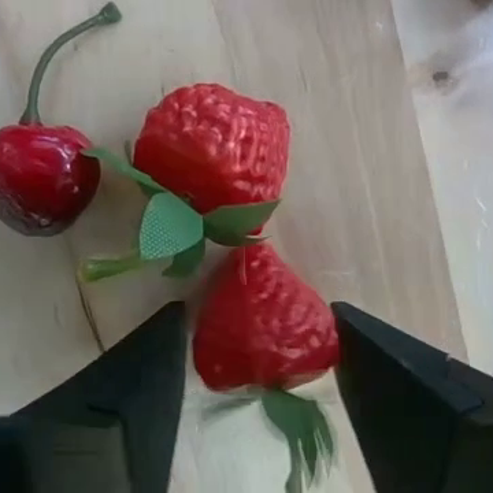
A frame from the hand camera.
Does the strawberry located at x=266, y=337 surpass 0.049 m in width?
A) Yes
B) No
B
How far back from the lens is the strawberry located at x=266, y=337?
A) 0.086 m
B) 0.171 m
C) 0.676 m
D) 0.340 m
A
